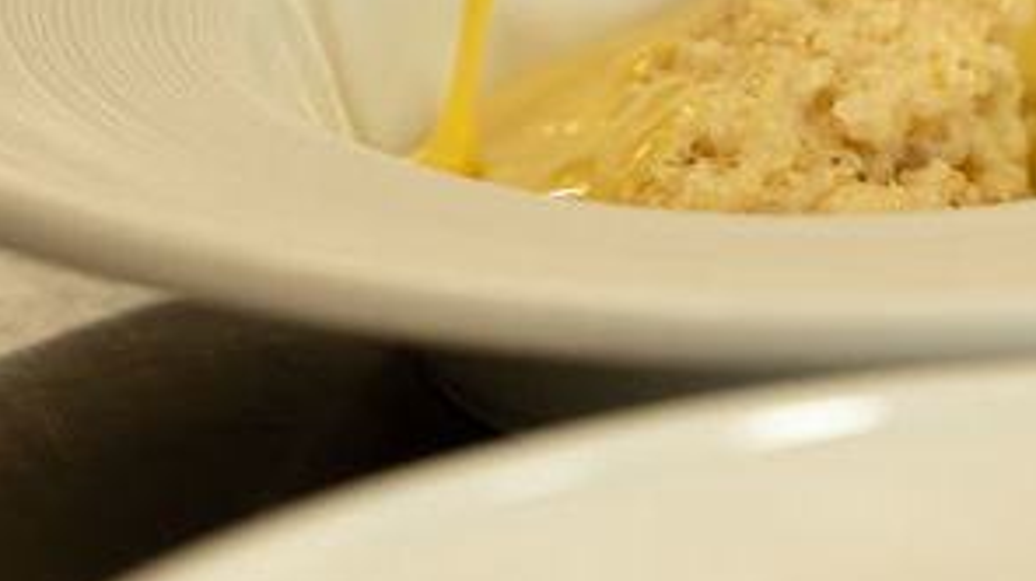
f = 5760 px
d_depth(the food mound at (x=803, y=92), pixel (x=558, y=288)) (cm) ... 10
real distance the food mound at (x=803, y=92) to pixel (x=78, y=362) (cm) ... 9
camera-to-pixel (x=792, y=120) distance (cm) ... 65
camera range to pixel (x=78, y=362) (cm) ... 65
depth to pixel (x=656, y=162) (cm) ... 65
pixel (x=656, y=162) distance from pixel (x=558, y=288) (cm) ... 10
